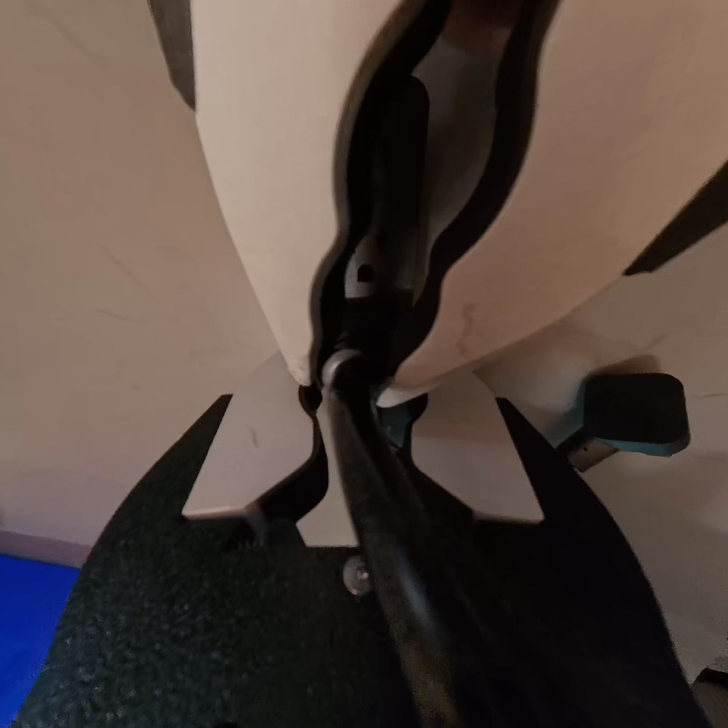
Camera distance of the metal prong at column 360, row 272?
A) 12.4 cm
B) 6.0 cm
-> A)
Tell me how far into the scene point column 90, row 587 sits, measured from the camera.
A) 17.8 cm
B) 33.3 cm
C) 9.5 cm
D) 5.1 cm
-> D)
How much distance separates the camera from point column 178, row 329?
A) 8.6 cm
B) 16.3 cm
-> B)
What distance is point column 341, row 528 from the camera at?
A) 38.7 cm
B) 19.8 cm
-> B)
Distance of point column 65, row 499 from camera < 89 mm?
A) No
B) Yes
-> A)
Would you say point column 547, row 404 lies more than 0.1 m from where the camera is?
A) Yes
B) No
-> A)
